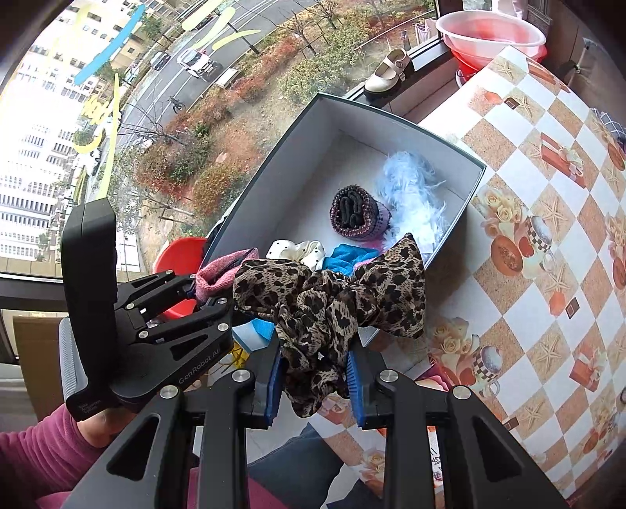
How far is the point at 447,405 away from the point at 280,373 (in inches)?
2.57

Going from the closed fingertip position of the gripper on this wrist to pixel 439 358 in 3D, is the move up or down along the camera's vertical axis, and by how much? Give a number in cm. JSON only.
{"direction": "down", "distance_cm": 7.3}

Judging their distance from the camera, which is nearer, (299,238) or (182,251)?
(299,238)

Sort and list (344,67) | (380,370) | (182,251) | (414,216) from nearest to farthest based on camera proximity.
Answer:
(380,370), (414,216), (182,251), (344,67)

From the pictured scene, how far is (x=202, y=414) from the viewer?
62mm

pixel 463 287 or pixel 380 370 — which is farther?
pixel 463 287

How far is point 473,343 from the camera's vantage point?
0.234 m

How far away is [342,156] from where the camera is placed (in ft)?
1.035

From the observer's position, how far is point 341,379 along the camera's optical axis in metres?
0.101

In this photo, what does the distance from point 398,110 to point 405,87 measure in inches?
4.29

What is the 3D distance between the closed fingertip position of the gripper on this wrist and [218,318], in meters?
0.069

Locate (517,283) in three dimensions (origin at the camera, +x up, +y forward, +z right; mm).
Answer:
(-19, 216, 244)

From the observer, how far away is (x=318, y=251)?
0.258 meters

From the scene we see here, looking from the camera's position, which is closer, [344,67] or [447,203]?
[447,203]

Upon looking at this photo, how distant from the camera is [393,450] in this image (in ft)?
0.155

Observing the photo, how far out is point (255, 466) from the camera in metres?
0.268

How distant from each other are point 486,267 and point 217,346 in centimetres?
28.6

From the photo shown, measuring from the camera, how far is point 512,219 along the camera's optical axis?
22.2 cm

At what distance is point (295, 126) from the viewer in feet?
0.796

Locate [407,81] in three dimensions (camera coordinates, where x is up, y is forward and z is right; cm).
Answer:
(67.4, 63.5, 33.1)

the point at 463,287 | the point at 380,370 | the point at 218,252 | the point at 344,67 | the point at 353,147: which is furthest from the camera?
the point at 344,67

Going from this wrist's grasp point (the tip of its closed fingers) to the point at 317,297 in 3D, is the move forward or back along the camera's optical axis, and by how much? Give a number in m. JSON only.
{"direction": "back", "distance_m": 0.020}

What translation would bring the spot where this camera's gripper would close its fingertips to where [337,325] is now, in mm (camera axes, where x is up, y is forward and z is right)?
(12, -31, 8)

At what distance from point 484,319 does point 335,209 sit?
21.8 centimetres

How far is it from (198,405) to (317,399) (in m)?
0.057

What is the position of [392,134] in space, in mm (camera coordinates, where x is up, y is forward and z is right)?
(148, 230, 85)

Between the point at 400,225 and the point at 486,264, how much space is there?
0.122m
